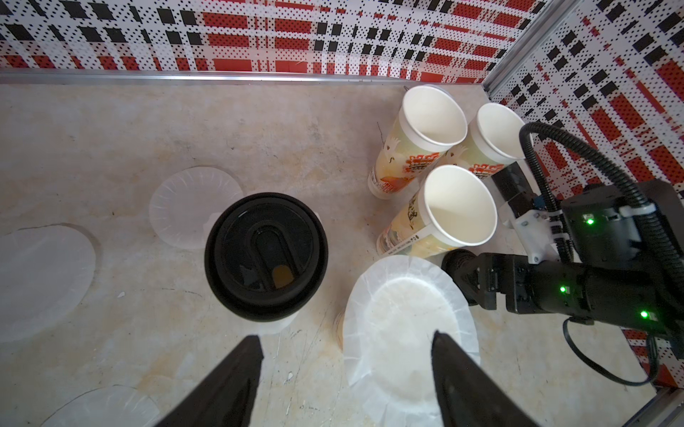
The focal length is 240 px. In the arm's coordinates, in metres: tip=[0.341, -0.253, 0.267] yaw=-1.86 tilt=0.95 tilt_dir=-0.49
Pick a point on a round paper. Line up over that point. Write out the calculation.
Round paper: pixel (403, 321)
Spot straight below the gripper: (294, 339)
Gap right in the image ≈ 0.071 m
Gap up in the image ≈ 0.014 m
Image right, in the arm's axes = (cos(yaw), sin(yaw)) = (cos(-1.86), sin(-1.86)) = (-0.285, -0.958)
Image up, in the arm's axes = (-sin(yaw), cos(yaw)) = (0.958, -0.285)
Move = gap right · image right + gap up · image up = 0.071 · (-0.285, -0.958) + 0.014 · (0.958, -0.285) = (-0.007, -0.072) m
Target = tip + move = (0.341, -0.253) + (-0.007, -0.072) = (0.334, -0.325) m
Length of the move = √((-0.007)² + (-0.072)²) = 0.072 m
Lined up before moving (within 0.02 m)? 0.072 ≥ 0.02, so no
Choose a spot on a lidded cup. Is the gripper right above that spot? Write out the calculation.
Lidded cup: pixel (266, 254)
Spot straight below the gripper: (294, 339)
Gap right in the image ≈ -0.038 m
Gap up in the image ≈ 0.052 m
Image right, in the arm's axes = (cos(yaw), sin(yaw)) = (cos(-1.86), sin(-1.86)) = (-0.285, -0.958)
Image up, in the arm's axes = (-sin(yaw), cos(yaw)) = (0.958, -0.285)
Move = gap right · image right + gap up · image up = -0.038 · (-0.285, -0.958) + 0.052 · (0.958, -0.285) = (0.061, 0.022) m
Target = tip + move = (0.341, -0.253) + (0.061, 0.022) = (0.402, -0.231) m
Length of the move = √(0.061² + 0.022²) = 0.065 m
Lined up (within 0.02 m)? 0.065 ≥ 0.02, so no
